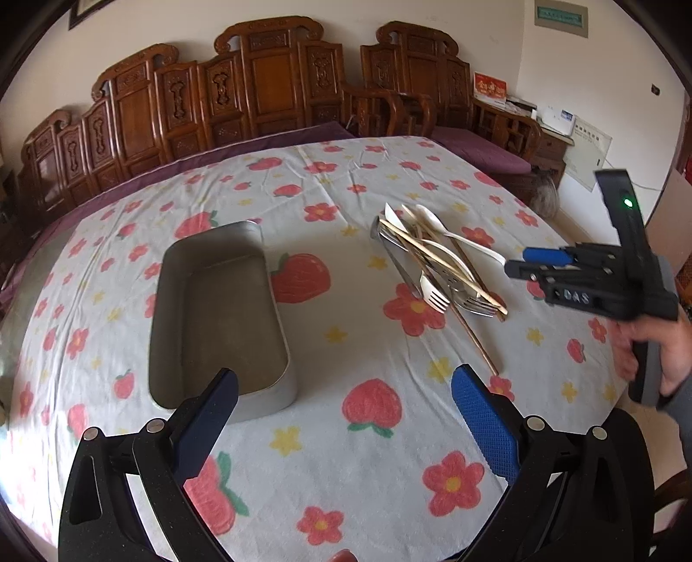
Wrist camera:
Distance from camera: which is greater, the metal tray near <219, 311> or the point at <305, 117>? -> Of the metal tray near <219, 311> and the point at <305, 117>, the one farther from the camera is the point at <305, 117>.
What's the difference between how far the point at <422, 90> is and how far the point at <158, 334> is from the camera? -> The extra depth of the point at <422, 90> over the point at <158, 334> is 90.2 cm.
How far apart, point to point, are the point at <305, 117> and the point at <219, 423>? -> The real-world distance between the point at <305, 117> and the point at <219, 423> is approximately 133.8 cm.
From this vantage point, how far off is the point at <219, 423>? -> Looking through the camera, the point at <219, 423> is about 8.9 cm away.
